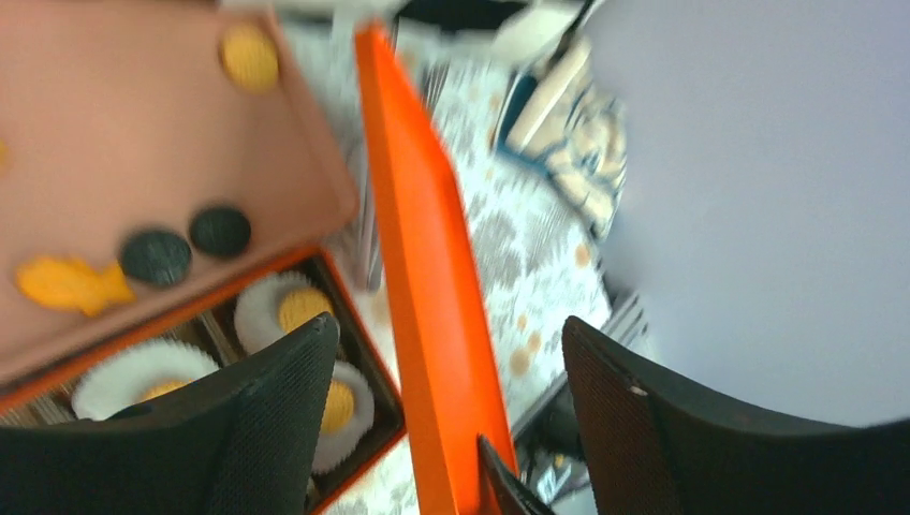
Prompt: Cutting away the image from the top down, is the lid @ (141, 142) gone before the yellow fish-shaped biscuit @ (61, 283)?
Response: Yes

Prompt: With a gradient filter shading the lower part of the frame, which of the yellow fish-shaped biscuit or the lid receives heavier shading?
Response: The yellow fish-shaped biscuit

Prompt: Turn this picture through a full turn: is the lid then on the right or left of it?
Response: Left

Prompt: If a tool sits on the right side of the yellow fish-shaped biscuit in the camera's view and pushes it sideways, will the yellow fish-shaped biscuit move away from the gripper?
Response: Yes

